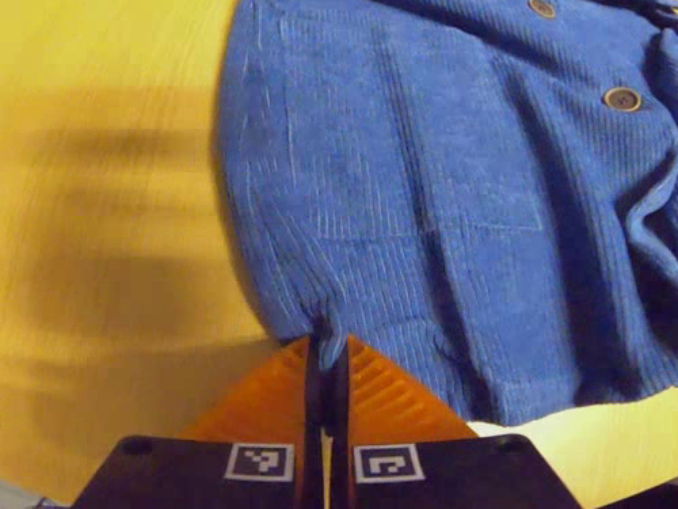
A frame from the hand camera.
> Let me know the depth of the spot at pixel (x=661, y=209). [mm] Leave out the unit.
170
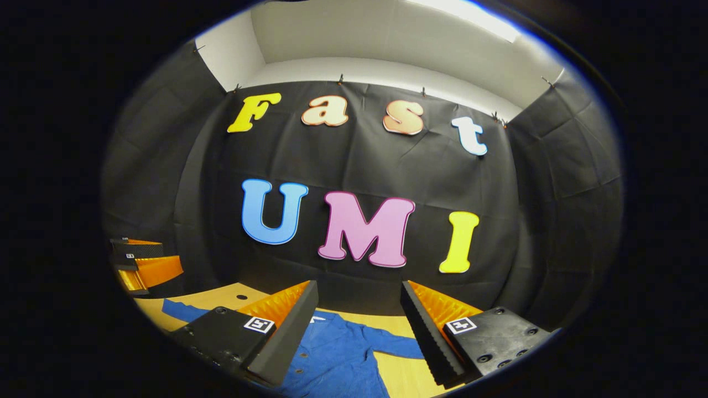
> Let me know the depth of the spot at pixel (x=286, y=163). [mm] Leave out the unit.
762
